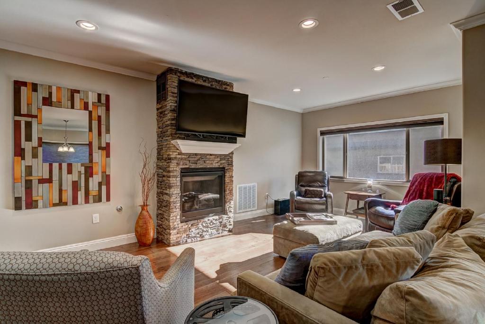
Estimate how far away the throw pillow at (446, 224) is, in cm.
172.8
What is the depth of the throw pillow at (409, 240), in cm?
122.5
